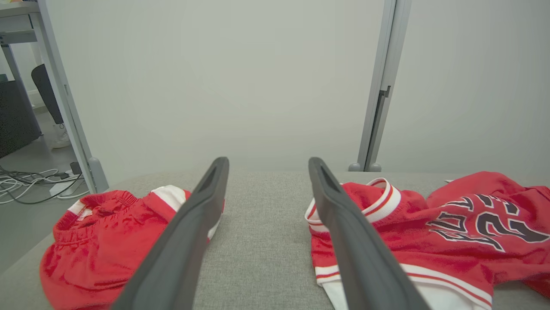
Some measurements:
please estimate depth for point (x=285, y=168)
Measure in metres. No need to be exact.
Roughly 0.76 metres.
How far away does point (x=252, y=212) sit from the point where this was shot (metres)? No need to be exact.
Its depth is about 0.31 metres.
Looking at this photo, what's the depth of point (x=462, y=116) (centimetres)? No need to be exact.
The camera is 66 centimetres from point (x=462, y=116).
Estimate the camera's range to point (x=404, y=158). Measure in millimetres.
It's roughly 730 millimetres from the lens.
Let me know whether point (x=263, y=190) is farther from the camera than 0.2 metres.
yes
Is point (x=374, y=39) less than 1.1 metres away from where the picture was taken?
yes
